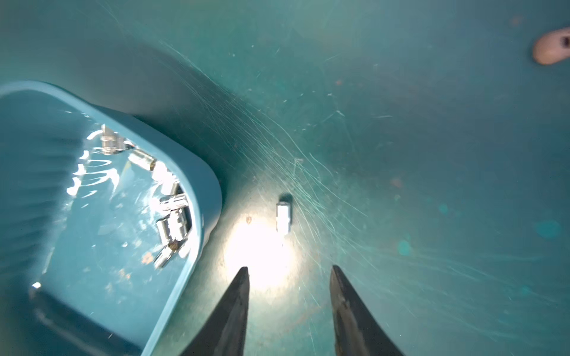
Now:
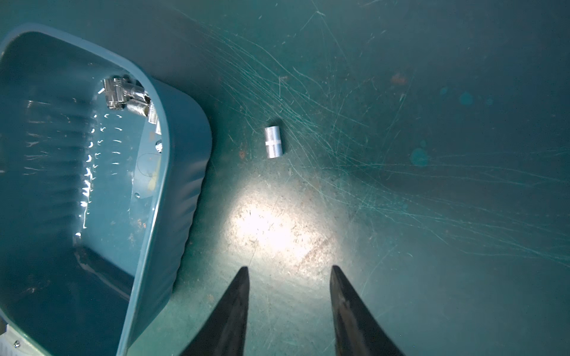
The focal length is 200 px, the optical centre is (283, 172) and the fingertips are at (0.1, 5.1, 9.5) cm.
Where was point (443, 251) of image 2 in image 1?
[412, 322]
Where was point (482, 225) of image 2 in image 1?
[441, 304]
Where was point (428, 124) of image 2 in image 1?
[414, 222]
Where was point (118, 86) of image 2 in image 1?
[119, 134]
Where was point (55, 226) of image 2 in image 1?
[13, 272]
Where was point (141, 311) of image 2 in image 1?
out of view
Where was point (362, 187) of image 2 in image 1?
[355, 265]
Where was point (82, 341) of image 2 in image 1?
out of view
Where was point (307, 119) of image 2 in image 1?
[316, 200]
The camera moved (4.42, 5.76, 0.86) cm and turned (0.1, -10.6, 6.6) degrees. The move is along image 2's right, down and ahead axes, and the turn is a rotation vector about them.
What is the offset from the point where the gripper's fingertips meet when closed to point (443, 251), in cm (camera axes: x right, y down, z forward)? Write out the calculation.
Same point in image 1: (412, 322)
Lens distortion: small, but non-square pixels can throw off triangulation
Depth by eye ~ 14.7 cm
Right of the camera ~ 11.8 cm
Down from the camera ~ 5.4 cm
Offset = (right, down, depth) - fingertips = (11.8, 5.4, 14.7) - (0.1, 5.1, 9.5) = (11.7, 0.3, 5.2) cm
If I closed now, would that point be between the fingertips? no
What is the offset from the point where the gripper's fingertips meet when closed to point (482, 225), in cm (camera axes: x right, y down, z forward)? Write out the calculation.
Same point in image 1: (441, 304)
Lens distortion: small, but non-square pixels can throw off triangulation
Depth by eye ~ 13.9 cm
Right of the camera ~ 13.9 cm
Down from the camera ~ 3.4 cm
Offset = (right, down, depth) - fingertips = (13.9, 3.4, 13.9) - (0.1, 5.1, 9.5) = (13.8, -1.7, 4.4) cm
If I closed now, would that point be between the fingertips? no
